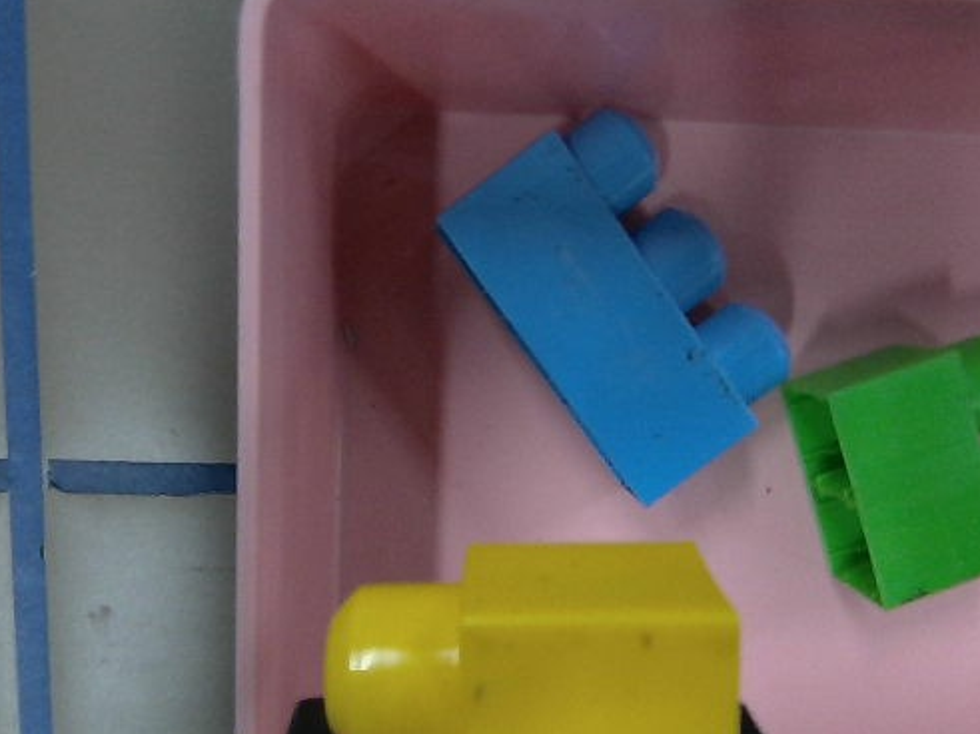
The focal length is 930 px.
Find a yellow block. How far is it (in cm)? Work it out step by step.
Location: (585, 705)
Endpoints: (324, 713), (739, 713)
Apparent size = 739 - 324 = 415 px
True size ~ 5.8 cm
Distance = focal length * true size / apparent size = 930 * 5.8 / 415 = 13.0 cm
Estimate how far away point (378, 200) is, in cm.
27.1
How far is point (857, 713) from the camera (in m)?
0.300
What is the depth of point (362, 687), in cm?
13.2
